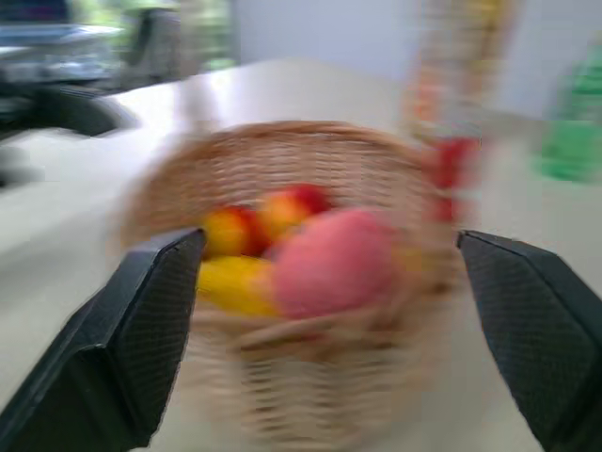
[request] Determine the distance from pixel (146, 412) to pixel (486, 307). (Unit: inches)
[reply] approximately 3.1 inches
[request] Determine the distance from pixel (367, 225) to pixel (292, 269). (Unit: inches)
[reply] approximately 1.7 inches
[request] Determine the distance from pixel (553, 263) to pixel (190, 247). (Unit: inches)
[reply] approximately 3.1 inches
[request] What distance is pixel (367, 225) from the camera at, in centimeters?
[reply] approximately 18.1 centimeters
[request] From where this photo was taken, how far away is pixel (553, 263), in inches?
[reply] approximately 2.8 inches
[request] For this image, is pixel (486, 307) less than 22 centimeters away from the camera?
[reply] yes
